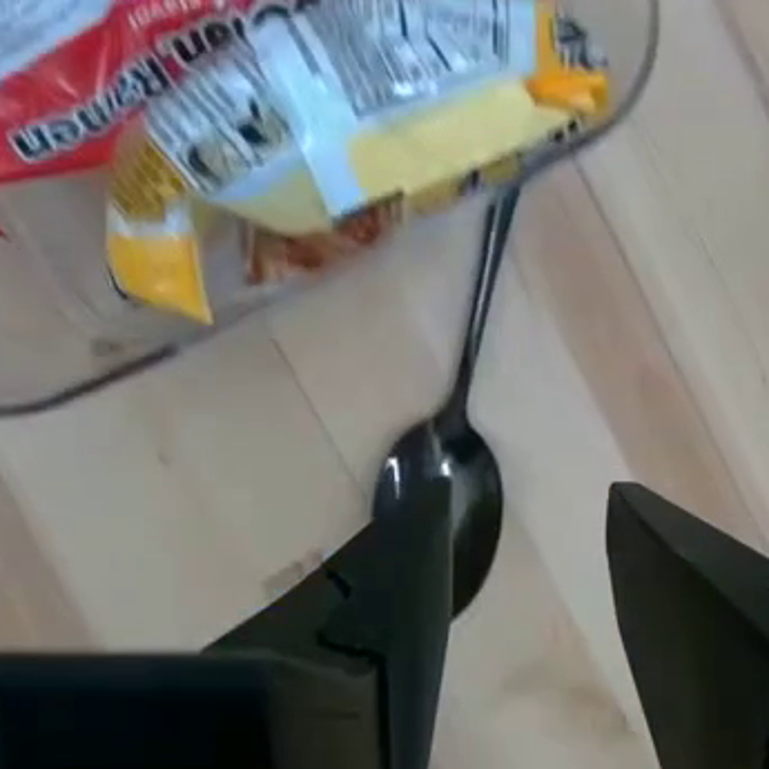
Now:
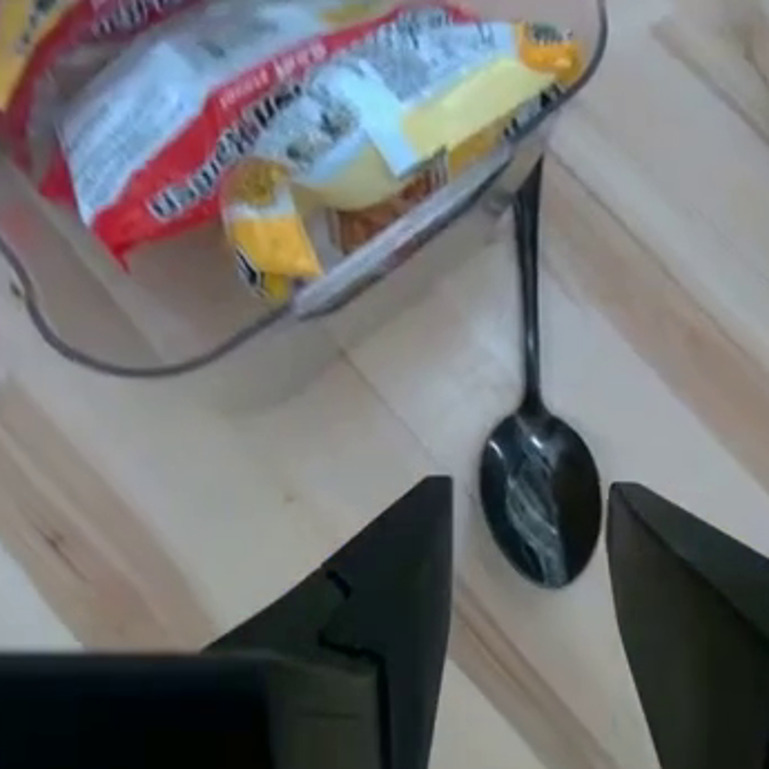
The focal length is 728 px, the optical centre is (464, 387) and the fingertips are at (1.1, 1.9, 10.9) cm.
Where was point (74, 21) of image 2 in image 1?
out of view
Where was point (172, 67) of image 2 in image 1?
out of view
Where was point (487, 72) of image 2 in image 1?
[480, 102]
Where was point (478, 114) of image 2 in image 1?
[454, 157]
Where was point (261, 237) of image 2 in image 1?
[138, 260]
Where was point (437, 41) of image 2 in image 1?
[431, 28]
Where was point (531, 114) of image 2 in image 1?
[538, 154]
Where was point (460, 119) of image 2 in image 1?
[429, 159]
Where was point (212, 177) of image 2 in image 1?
[107, 115]
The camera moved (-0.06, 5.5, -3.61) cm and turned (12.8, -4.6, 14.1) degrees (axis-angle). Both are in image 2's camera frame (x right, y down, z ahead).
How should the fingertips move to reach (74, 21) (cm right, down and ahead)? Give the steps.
Match in image 1: out of view, so can't triangulate
Depth by eye: about 20.7 cm
Right of the camera = (x - centre x) * depth / focal length = (74 - 464) * 20.7 / 728 = -11.1 cm
Down from the camera = (y - centre y) * depth / focal length = (21 - 387) * 20.7 / 728 = -10.4 cm
From the fingertips = (right, down, depth) - fingertips = (-11.1, -10.4, 20.7) - (1.1, 1.9, 10.9) = (-12.2, -12.3, 9.8) cm
Between the fingers? no
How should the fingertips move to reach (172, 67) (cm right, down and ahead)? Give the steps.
Match in image 1: out of view, so can't triangulate
Depth by eye: about 20.7 cm
Right of the camera = (x - centre x) * depth / focal length = (172 - 464) * 20.7 / 728 = -8.3 cm
Down from the camera = (y - centre y) * depth / focal length = (67 - 387) * 20.7 / 728 = -9.1 cm
From the fingertips = (right, down, depth) - fingertips = (-8.3, -9.1, 20.7) - (1.1, 1.9, 10.9) = (-9.4, -11.0, 9.8) cm
Between the fingers? no
